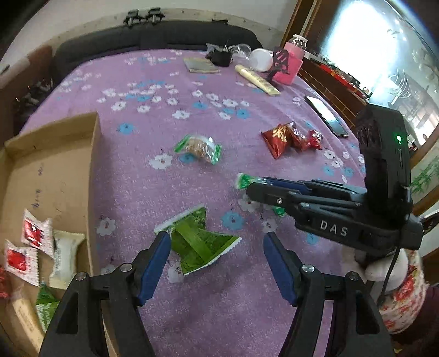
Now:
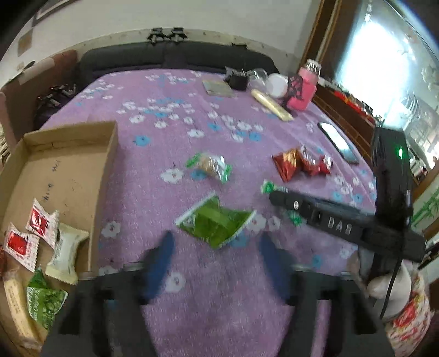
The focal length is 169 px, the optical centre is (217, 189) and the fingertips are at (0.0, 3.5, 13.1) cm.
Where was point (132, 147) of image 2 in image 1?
[117, 136]
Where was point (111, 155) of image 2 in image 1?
[96, 148]
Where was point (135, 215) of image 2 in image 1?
[129, 209]
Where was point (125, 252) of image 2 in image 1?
[124, 249]
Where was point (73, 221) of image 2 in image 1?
[67, 225]
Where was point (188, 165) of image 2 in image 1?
[176, 149]
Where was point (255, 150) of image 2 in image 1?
[243, 127]
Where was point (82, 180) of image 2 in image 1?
[70, 179]
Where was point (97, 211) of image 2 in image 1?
[89, 211]
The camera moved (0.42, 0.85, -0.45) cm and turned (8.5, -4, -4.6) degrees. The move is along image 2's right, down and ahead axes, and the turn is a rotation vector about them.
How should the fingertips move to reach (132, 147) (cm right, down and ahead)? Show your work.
In image 1: (117, 136)
Lens distortion: too large to triangulate
Estimated depth ≈ 21.4 cm
Right of the camera ≈ -12.0 cm
Down from the camera ≈ -6.0 cm
Offset = (right, down, depth) - fingertips = (-12.0, -6.0, 21.4) - (0.0, 3.5, 13.1) = (-12.0, -9.5, 8.3) cm
Is that point where the fingertips would close? no
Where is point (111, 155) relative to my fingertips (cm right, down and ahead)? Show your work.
In image 1: (96, 148)
Lens distortion: too large to triangulate
Estimated depth ≈ 17.4 cm
Right of the camera ≈ -12.8 cm
Down from the camera ≈ -4.2 cm
Offset = (right, down, depth) - fingertips = (-12.8, -4.2, 17.4) - (0.0, 3.5, 13.1) = (-12.8, -7.7, 4.3) cm
Is that point where the fingertips would close? no
